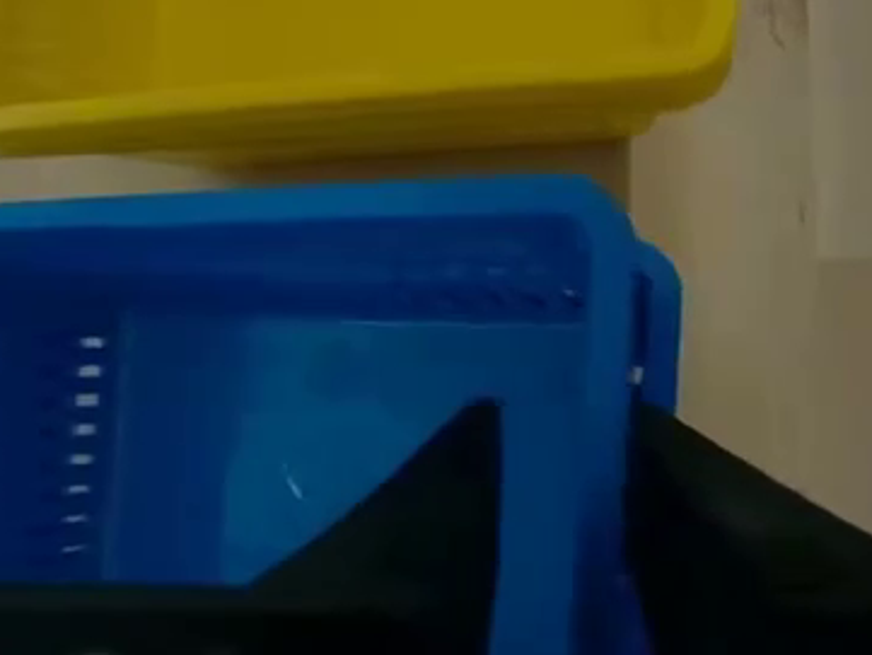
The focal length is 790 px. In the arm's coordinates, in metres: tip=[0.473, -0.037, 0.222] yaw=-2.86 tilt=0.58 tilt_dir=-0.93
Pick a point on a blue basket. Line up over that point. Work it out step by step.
Blue basket: at (112, 361)
Spot straight below the gripper: (649, 449)
Gap right in the image ≈ -0.117 m
Gap up in the image ≈ 0.020 m
Image right, in the arm's axes = (cos(yaw), sin(yaw)) = (cos(-2.86), sin(-2.86)) = (-0.961, -0.278)
Image up, in the arm's axes = (-sin(yaw), cos(yaw)) = (0.278, -0.961)
Move = gap right × image right + gap up × image up = -0.117 × (-0.961, -0.278) + 0.020 × (0.278, -0.961) = (0.118, 0.013) m
New position = tip + move = (0.473, -0.037) + (0.118, 0.013) = (0.591, -0.024) m
Distance to move = √(0.118² + 0.013²) = 0.119 m
Lined up to begin with (within 0.02 m)? 0.119 ≥ 0.02, so no
